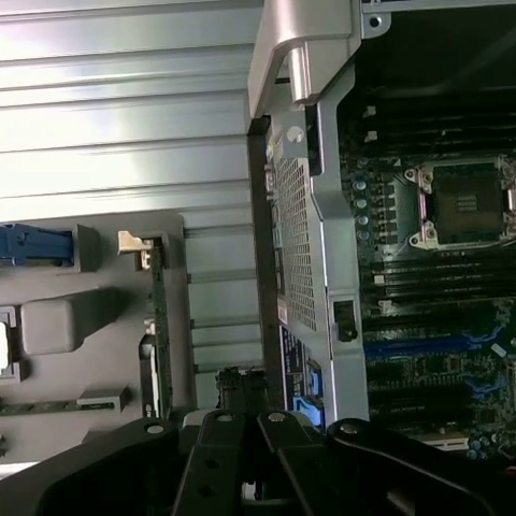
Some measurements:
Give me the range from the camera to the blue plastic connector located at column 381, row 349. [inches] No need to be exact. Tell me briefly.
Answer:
Maybe 14 inches.
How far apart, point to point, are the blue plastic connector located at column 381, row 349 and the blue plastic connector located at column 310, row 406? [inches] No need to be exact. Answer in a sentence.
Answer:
My estimate is 6 inches.
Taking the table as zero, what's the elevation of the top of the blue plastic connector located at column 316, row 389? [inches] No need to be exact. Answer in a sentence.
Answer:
Its top is 6 inches up.
